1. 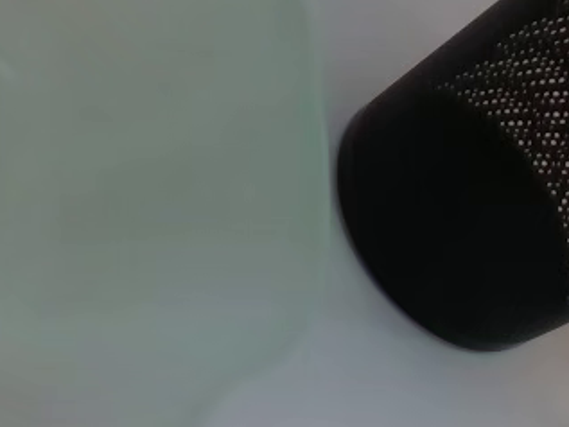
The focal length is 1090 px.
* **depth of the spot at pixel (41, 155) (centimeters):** 23.8
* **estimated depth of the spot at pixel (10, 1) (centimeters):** 24.5
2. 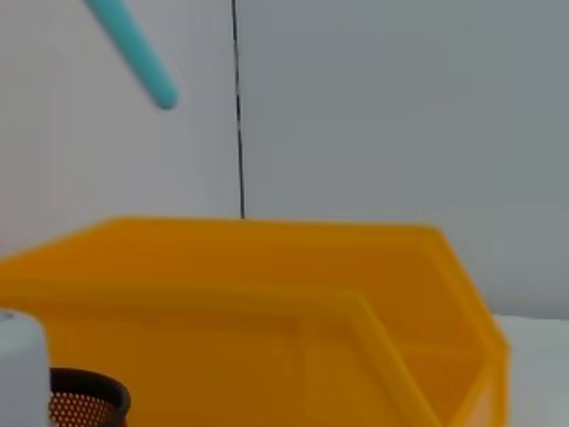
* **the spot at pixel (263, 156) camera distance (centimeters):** 90.6
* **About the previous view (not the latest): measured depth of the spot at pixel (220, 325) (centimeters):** 24.8
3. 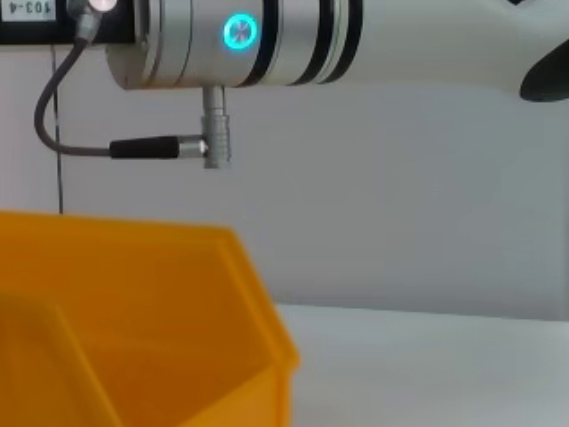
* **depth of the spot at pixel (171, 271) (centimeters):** 53.3
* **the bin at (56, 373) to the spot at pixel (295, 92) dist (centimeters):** 44.3
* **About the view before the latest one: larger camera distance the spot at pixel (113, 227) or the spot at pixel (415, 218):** spot at pixel (415, 218)
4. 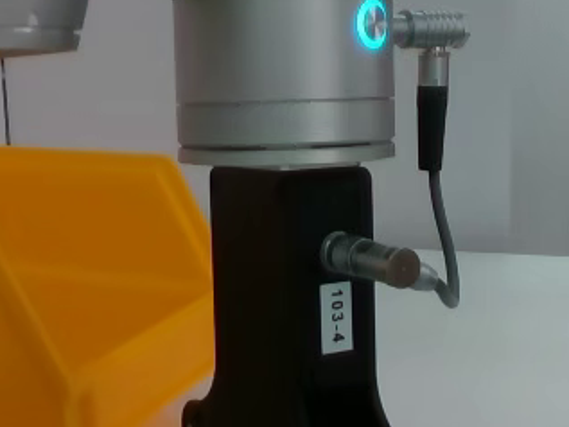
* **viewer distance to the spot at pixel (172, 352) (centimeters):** 46.3
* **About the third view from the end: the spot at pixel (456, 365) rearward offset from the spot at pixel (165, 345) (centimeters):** 7.7
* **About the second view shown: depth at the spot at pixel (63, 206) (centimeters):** 68.8
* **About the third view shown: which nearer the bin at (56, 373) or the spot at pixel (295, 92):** bin at (56, 373)
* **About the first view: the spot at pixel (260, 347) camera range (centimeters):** 25.3
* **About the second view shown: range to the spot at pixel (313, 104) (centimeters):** 88.0
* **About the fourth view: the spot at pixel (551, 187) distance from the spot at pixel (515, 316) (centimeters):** 176.0
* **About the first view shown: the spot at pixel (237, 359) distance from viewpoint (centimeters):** 24.7
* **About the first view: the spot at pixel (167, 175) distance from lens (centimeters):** 25.6
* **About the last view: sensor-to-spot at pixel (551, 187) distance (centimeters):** 234.3
